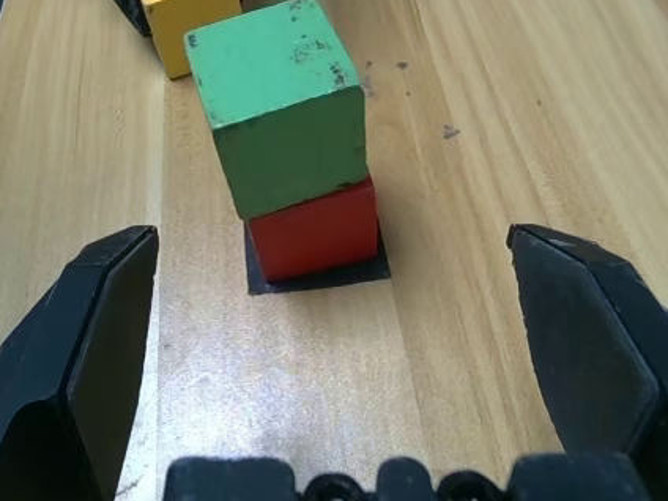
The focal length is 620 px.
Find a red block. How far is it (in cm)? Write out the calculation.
Location: (325, 232)
Opposite edges: (257, 257), (376, 215)
Size in pixels = sqrt((376 - 257)^2 + (257 - 215)^2) = 126 px
Real size ≈ 4.0 cm
Depth = focal length * real size / size in pixels = 620 * 4.0 / 126 = 19.7 cm
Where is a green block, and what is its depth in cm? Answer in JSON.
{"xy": [282, 98], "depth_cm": 15.6}
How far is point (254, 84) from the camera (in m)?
0.160
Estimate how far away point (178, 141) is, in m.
0.257
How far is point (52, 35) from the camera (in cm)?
30.9
